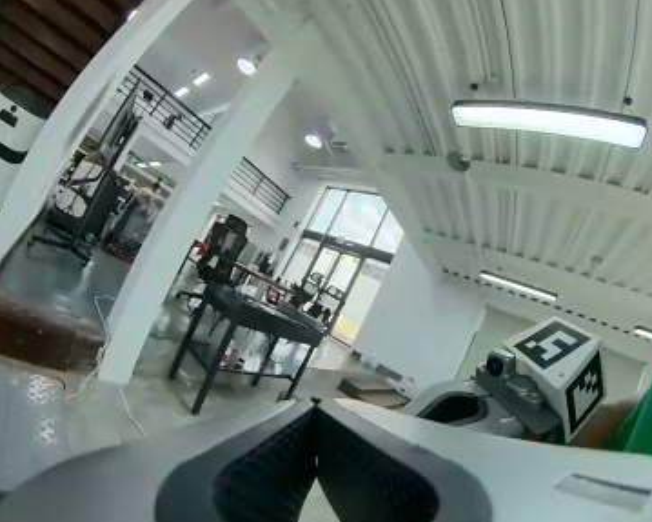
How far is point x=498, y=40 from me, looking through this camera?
1.3 m.
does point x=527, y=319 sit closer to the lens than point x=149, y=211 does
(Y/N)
N.
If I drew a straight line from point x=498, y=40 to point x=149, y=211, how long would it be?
4.3 m.
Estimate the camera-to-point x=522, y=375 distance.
0.2 m.
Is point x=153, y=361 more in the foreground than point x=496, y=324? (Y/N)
Y.
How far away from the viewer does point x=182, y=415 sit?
1.5 m.
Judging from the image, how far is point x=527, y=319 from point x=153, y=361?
5.5 m.
